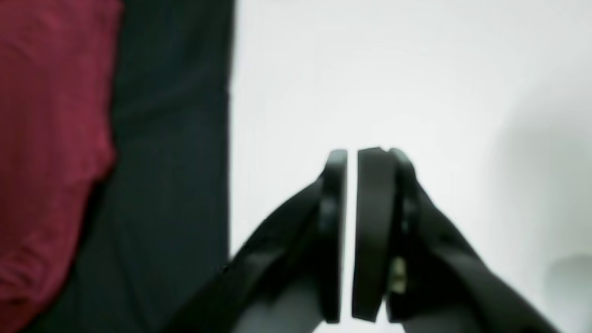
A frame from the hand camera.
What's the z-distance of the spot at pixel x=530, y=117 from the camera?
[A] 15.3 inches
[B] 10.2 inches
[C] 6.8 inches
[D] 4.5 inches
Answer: [C] 6.8 inches
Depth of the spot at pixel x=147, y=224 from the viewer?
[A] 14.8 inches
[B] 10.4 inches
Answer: [A] 14.8 inches
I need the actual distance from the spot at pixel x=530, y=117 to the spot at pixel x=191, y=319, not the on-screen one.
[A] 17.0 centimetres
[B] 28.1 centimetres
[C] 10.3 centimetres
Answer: [A] 17.0 centimetres
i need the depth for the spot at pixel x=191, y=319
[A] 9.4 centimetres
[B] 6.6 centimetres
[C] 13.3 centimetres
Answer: [B] 6.6 centimetres
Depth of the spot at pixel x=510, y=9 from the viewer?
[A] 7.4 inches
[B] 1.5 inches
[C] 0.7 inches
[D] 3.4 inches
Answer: [A] 7.4 inches
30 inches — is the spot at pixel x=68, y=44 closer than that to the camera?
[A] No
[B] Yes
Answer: [B] Yes
